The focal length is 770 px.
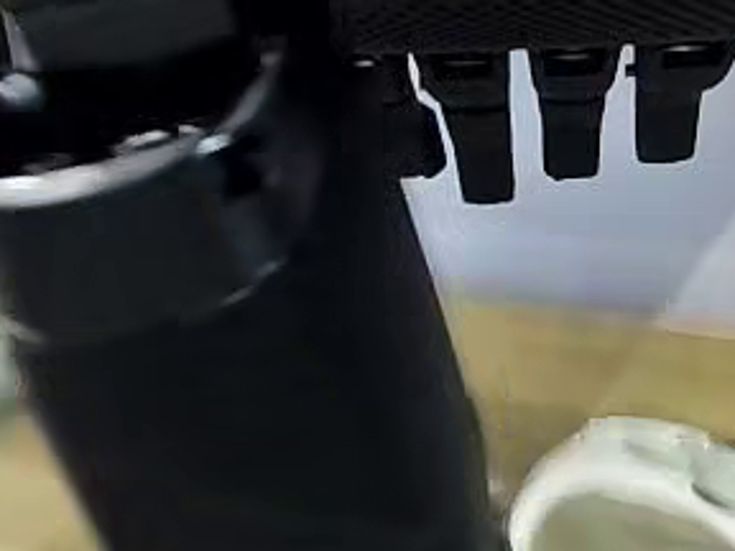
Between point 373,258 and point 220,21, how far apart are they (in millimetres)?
24

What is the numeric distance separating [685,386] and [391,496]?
272 mm

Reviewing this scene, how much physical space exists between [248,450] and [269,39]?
1.39 inches

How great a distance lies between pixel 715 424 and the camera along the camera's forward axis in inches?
12.25

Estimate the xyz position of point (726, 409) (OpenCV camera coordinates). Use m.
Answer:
(0.149, 0.056, 0.307)

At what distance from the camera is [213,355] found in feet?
0.223

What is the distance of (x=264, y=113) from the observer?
0.205 feet

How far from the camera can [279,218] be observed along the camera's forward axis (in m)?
0.065

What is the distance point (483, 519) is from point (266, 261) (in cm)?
4.3

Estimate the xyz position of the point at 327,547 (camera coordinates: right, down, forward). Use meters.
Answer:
(-0.003, 0.026, 0.078)

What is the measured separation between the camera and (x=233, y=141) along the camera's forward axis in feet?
0.200

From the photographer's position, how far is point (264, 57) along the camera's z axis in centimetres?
6.3

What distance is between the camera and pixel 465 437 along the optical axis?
0.283 ft

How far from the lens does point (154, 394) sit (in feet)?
0.227

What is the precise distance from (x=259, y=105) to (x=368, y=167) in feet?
0.042

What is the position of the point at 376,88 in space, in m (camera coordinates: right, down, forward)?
(0.001, -0.018, 0.075)

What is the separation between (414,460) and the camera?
7.9 cm

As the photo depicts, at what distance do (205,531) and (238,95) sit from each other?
4.0 cm
